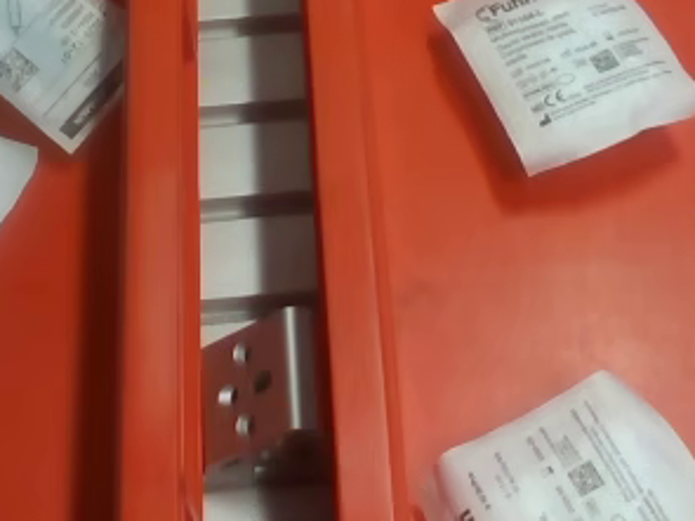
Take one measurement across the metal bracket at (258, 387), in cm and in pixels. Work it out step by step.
True size ≈ 4.9 cm
Edge pixels: (255, 321), (264, 476)
Size in the image = sqrt((264 - 255)^2 + (476 - 321)^2) = 155 px
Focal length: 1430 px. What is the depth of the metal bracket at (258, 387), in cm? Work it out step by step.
Distance = focal length * true size / size in the image = 1430 * 4.9 / 155 = 45.2 cm
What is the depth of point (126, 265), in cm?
42.7
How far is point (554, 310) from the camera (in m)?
0.495
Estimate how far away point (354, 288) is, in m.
0.419
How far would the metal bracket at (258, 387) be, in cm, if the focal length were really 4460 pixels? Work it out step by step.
Distance = focal length * true size / size in the image = 4460 * 4.9 / 155 = 141.0 cm
